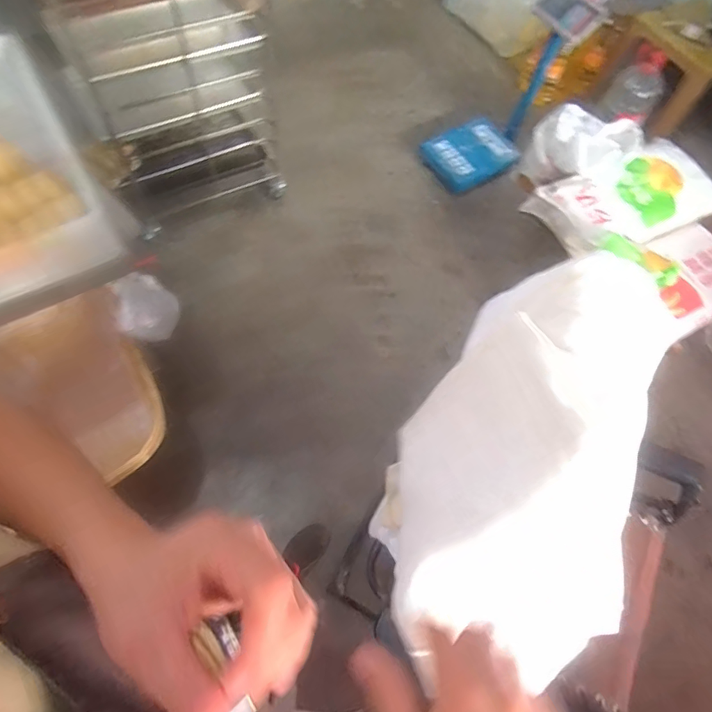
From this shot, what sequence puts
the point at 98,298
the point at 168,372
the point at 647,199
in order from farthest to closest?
the point at 647,199
the point at 168,372
the point at 98,298

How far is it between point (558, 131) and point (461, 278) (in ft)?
2.524

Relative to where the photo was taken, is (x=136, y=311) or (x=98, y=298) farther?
(x=98, y=298)

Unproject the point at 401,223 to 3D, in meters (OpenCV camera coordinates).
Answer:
(0.211, -0.611, 2.110)

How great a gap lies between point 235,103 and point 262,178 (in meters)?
0.347

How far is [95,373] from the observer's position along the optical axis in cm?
153.2

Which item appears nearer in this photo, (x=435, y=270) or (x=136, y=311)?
(x=136, y=311)

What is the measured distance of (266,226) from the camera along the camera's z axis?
2040mm

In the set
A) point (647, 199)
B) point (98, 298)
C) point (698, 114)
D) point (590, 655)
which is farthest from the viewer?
point (698, 114)

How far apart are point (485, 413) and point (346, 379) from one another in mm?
1304

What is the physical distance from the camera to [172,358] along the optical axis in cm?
170.5

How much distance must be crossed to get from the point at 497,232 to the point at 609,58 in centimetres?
108.2

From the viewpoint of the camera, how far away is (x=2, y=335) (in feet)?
4.687

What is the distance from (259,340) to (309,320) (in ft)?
0.742

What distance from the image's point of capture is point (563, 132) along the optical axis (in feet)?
6.610

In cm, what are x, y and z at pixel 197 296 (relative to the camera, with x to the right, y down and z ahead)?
(-63.6, -24.0, 184.1)

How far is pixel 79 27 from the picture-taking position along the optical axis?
130.0 centimetres

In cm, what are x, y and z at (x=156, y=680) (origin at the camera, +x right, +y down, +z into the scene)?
(-9.0, 14.7, 20.8)

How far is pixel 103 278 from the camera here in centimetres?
100.3

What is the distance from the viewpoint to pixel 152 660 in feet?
0.698

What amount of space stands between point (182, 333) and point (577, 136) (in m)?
1.868

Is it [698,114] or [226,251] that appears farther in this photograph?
[698,114]

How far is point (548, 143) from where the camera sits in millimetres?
2052
